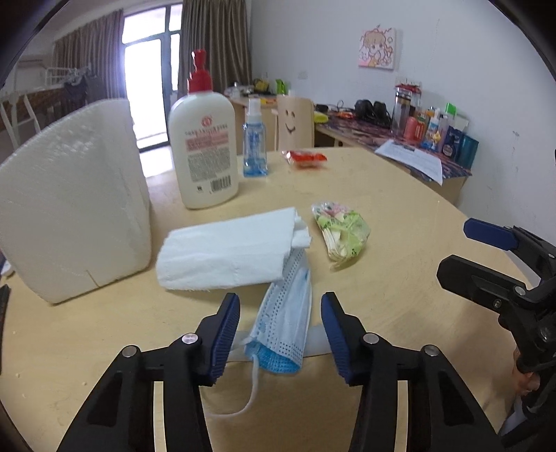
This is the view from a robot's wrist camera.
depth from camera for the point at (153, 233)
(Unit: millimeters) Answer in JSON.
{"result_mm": 226}
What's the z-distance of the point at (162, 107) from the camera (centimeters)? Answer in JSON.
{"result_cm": 252.5}
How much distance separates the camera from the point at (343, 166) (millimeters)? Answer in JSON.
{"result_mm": 399}
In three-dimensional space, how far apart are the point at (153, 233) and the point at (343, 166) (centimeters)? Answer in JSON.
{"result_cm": 35.9}
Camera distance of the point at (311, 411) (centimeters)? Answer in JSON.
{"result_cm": 10.5}
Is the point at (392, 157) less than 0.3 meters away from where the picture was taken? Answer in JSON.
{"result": false}
